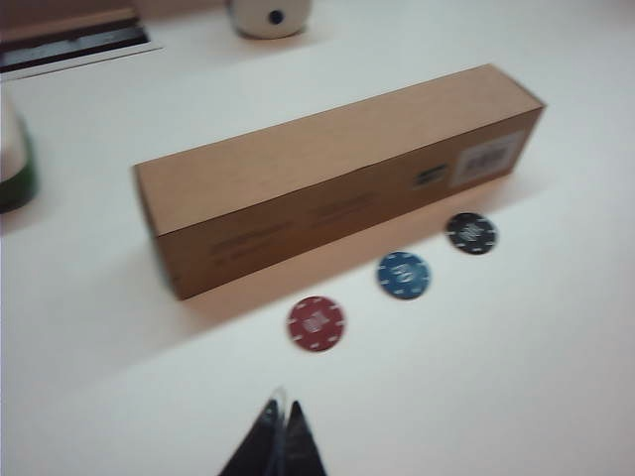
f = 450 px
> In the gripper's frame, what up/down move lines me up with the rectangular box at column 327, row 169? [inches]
Down 0.9 in.
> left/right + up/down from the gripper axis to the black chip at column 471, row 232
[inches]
Right 4.7 in; down 3.4 in.
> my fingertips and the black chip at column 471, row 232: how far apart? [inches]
11.2 in.
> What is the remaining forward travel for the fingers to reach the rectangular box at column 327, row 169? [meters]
0.212 m.
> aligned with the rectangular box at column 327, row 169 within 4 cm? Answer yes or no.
Yes.
